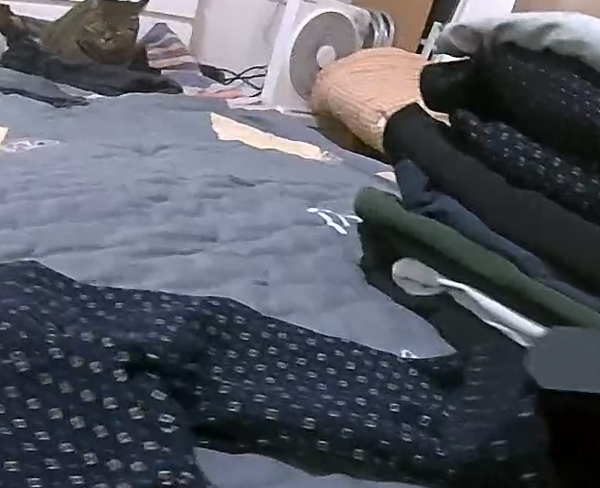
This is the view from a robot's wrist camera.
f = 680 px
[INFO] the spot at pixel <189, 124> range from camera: 106.9 cm
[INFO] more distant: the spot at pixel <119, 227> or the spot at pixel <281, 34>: The spot at pixel <281, 34>
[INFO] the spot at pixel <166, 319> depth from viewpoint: 36.3 cm
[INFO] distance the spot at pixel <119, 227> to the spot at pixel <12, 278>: 18.0 cm
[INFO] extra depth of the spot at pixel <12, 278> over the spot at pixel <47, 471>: 14.5 cm
